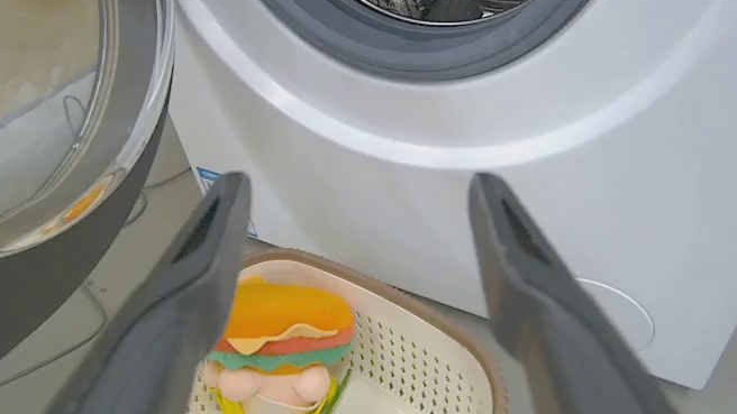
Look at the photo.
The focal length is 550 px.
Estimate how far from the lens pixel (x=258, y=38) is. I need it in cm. 53.0 centimeters
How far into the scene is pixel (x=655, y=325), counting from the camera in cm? 51.6 centimeters
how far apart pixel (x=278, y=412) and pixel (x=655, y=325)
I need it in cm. 35.6 centimeters
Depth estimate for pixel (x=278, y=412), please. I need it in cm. 54.0 centimeters
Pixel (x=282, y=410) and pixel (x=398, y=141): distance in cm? 27.7 centimeters
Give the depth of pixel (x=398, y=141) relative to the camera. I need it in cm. 53.1 centimeters
